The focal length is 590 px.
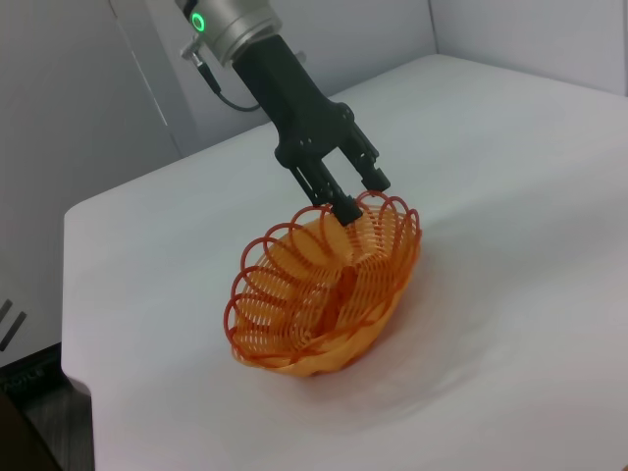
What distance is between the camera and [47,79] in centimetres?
96.0

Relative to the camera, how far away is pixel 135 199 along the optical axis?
2.568ft

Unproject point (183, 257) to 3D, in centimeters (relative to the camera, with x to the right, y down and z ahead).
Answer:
(-13.9, 2.1, 60.2)

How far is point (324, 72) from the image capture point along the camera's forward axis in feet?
2.99

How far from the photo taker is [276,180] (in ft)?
2.30

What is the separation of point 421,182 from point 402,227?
5.76 inches

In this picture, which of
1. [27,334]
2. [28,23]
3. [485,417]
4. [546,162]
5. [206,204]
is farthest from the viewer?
[27,334]

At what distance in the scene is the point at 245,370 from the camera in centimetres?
42.5

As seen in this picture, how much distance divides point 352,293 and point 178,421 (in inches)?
5.92

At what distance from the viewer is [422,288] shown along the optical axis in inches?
17.38

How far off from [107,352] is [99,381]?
0.114 ft

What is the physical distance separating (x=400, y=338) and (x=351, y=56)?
0.62 metres

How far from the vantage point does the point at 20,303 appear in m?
1.13

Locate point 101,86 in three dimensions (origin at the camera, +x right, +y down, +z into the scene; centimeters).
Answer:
(-36.1, -24.8, 98.9)

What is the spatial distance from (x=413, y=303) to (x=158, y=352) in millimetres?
206

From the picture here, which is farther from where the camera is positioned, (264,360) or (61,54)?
(61,54)

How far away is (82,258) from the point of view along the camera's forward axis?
0.68m

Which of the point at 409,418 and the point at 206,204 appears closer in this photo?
the point at 409,418

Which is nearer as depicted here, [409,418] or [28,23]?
[409,418]

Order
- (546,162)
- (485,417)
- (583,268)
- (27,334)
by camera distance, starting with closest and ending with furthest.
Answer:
(485,417)
(583,268)
(546,162)
(27,334)

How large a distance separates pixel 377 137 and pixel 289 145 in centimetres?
33.0

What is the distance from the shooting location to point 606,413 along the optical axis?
310 mm

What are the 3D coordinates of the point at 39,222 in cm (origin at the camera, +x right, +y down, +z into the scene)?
(-50.0, -2.6, 106.9)
